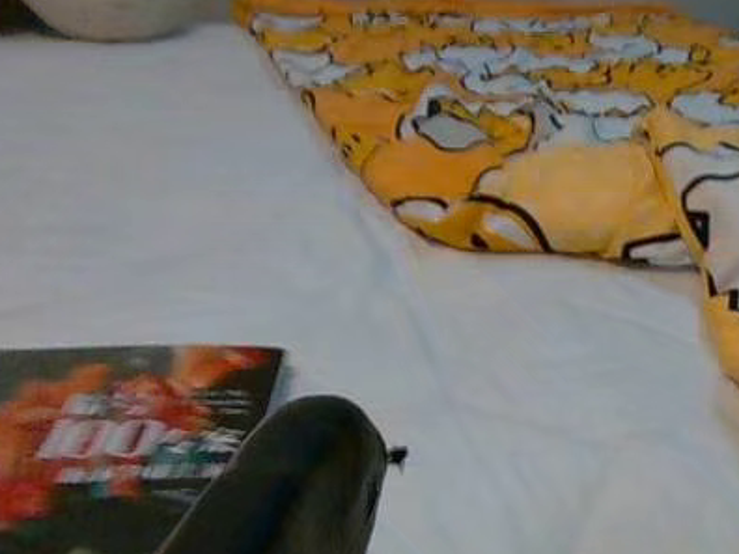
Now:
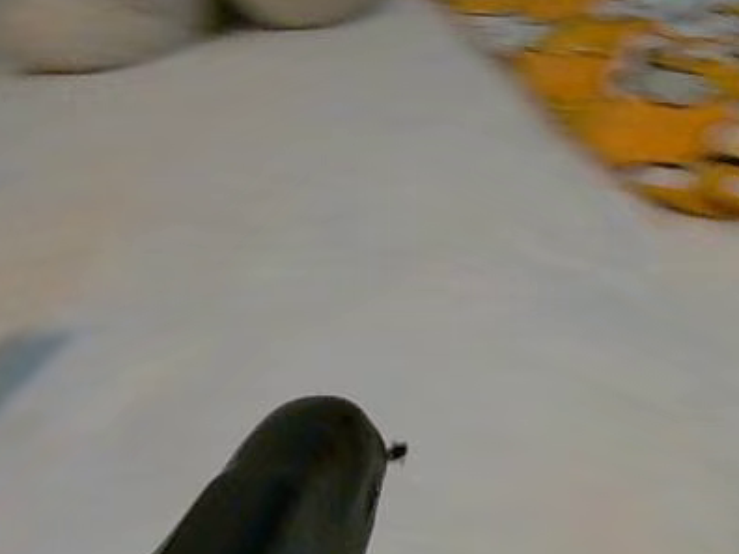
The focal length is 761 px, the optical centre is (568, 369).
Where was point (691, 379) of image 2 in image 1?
[421, 384]
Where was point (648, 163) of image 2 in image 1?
[421, 198]
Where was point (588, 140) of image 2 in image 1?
[369, 174]
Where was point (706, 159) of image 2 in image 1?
[470, 199]
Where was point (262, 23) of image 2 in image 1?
[51, 30]
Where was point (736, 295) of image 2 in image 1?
[477, 316]
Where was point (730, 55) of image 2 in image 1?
[512, 111]
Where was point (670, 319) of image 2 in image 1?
[414, 334]
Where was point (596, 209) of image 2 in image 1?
[366, 236]
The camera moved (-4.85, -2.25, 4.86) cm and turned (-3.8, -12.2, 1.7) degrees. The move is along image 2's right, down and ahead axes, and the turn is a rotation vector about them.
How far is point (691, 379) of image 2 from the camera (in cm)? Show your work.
Match in image 1: (421, 384)
Lens distortion: small
Corrected for the turn = (421, 384) rotated by (3.8, 12.2, -1.7) degrees = (585, 335)
Parallax in x = 585 - 691 = -106 px
Pixels from centre = 585 - 568 = 17 px
Depth = (focal length * move right - pixels from centre * move ahead) / parallax = (761 * (-4.85) - 17 * 4.86) / (-106) = (-3690.85 - 82.62) / (-106) = -3773.47 / (-106) = 35.6 cm
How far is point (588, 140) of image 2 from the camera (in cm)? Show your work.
Match in image 1: (369, 174)
Lens distortion: small
Corrected for the turn = (369, 174) rotated by (3.8, 12.2, -1.7) degrees = (527, 130)
Parallax in x = 527 - 588 = -61 px
Pixels from centre = 527 - 568 = -41 px
Depth = (focal length * move right - pixels from centre * move ahead) / parallax = (761 * (-4.85) - (-41) * 4.86) / (-61) = (-3690.85 - (-199.26)) / (-61) = -3491.59 / (-61) = 57.2 cm
